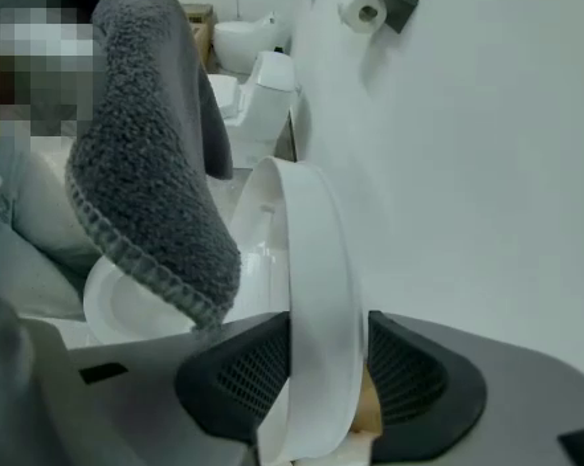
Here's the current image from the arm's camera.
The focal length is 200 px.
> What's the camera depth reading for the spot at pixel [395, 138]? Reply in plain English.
Close to 366 millimetres.
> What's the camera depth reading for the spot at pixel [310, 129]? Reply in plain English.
Close to 966 millimetres.
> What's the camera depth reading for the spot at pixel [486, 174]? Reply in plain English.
Close to 188 millimetres.
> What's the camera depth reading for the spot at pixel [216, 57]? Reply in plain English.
Close to 1510 millimetres.
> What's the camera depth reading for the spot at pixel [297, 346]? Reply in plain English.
Close to 102 millimetres.
